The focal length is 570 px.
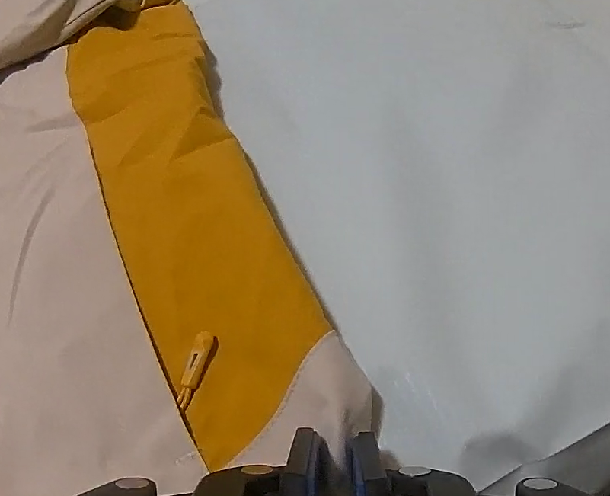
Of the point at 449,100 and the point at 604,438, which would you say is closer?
the point at 604,438

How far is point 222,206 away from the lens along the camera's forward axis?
0.730 feet

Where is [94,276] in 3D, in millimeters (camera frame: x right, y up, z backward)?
(-88, -10, -226)

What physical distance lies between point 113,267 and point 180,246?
0.035 meters

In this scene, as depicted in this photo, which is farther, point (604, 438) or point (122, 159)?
point (122, 159)

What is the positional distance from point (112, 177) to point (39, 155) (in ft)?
0.228

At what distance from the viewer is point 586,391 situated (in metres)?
0.167

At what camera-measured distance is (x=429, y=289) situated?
0.656 ft

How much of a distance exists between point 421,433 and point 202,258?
0.328ft

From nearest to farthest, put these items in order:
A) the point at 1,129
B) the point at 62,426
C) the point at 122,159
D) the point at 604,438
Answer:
1. the point at 604,438
2. the point at 62,426
3. the point at 122,159
4. the point at 1,129

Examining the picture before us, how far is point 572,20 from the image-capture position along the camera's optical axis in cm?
30.8

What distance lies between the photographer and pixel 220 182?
0.759 ft

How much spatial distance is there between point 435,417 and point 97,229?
164 millimetres

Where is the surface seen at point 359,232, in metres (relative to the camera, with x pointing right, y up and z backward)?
(0.021, 0.006, -0.220)

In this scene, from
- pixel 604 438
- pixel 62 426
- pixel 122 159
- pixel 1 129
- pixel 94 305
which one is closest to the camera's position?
pixel 604 438

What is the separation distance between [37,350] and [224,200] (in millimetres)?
96

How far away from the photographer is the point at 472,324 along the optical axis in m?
0.188

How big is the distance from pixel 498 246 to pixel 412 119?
83mm

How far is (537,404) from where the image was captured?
0.166 metres

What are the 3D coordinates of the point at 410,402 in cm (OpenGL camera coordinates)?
(3.3, -4.9, -17.3)

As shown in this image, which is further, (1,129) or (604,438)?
(1,129)

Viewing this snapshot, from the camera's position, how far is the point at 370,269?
209 millimetres

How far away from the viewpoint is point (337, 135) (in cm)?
25.9
